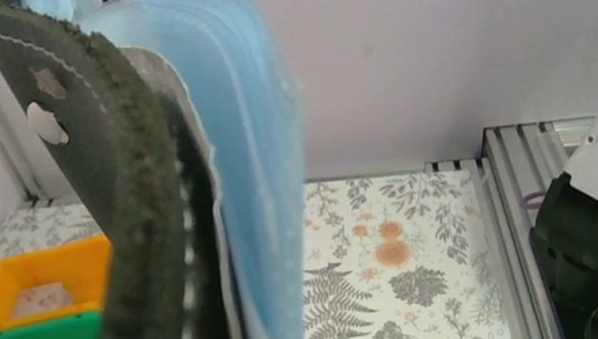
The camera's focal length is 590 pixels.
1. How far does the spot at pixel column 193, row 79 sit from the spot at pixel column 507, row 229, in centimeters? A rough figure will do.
70 centimeters.
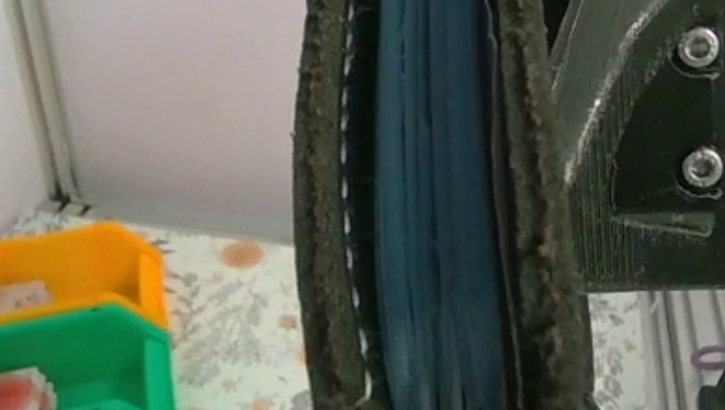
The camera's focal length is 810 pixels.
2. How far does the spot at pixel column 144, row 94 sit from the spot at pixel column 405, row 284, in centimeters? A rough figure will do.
92 centimeters.
